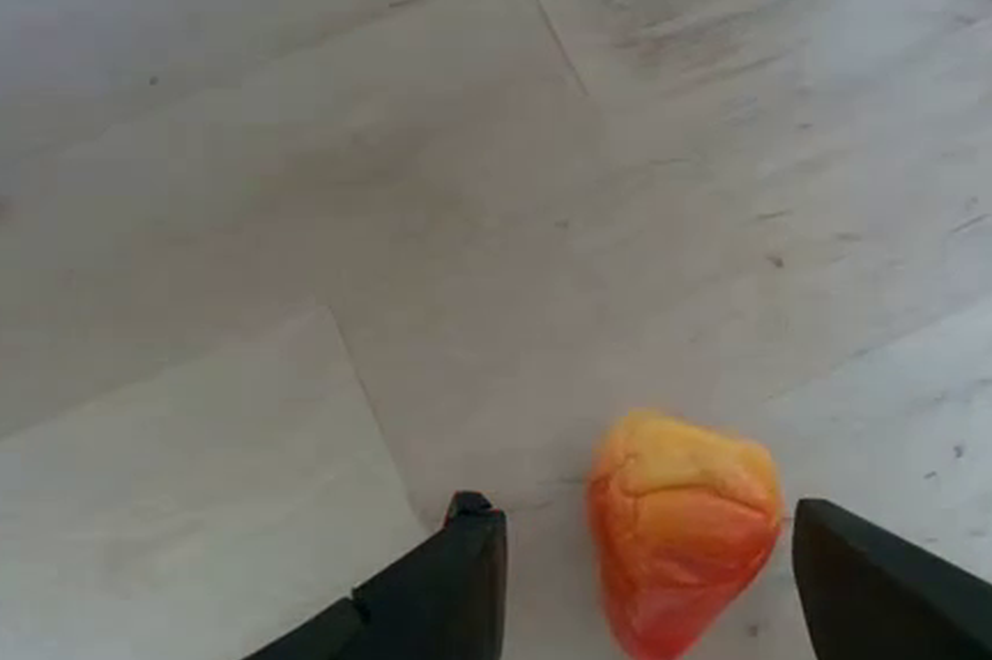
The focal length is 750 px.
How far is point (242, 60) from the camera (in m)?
0.135
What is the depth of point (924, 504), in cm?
12.0
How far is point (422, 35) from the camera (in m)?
0.136
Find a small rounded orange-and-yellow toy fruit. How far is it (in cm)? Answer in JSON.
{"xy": [682, 481], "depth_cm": 10.4}
